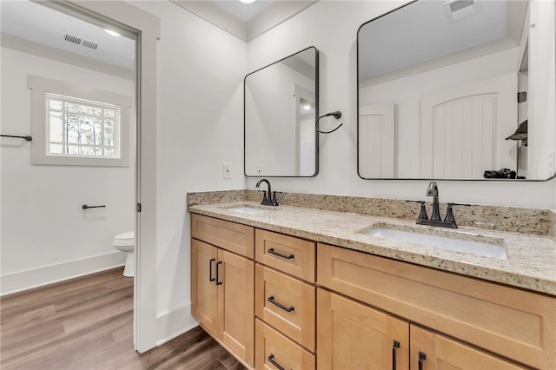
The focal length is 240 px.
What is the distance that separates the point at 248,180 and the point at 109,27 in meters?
1.37

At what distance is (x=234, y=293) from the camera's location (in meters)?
1.38

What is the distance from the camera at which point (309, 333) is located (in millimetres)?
1013

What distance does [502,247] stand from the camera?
917mm

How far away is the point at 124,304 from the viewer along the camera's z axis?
209 centimetres

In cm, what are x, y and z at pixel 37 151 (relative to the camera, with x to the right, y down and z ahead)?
(-239, -33, 241)

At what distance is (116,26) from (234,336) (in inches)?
77.3

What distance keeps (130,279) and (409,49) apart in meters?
3.14

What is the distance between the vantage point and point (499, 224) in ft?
3.46

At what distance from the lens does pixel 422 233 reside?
111 centimetres

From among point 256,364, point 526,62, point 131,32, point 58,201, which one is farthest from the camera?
point 58,201

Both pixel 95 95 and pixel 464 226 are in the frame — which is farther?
pixel 95 95

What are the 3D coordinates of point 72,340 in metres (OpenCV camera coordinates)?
(-1.38, 1.04, 1.63)

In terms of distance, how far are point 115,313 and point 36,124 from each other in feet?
6.60

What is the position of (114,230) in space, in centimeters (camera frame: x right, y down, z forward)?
(-198, 55, 293)

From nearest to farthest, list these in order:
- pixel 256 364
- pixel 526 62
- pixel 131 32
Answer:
pixel 526 62, pixel 256 364, pixel 131 32

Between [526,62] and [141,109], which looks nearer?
[526,62]

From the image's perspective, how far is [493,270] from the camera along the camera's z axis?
604mm

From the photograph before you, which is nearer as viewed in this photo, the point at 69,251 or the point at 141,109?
the point at 141,109

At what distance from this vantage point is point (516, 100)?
3.36ft

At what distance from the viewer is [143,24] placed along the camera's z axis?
5.02 feet

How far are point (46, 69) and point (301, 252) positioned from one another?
3.18 m

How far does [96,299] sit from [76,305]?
139mm
